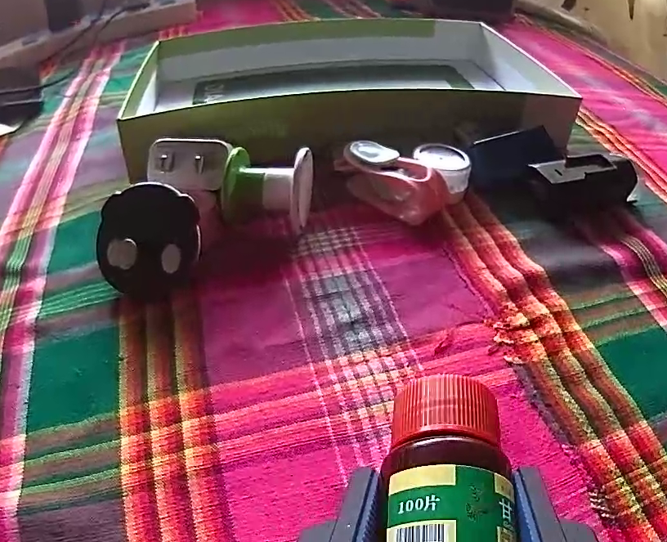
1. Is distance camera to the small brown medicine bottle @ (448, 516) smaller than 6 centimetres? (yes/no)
no
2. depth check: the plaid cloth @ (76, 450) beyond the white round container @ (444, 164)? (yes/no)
no
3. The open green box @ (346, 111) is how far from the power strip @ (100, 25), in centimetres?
40.5 centimetres
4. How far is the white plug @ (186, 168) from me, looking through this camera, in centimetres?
19.1 centimetres
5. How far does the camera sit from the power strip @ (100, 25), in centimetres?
46.6 centimetres
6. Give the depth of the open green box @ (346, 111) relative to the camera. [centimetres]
23.4 centimetres
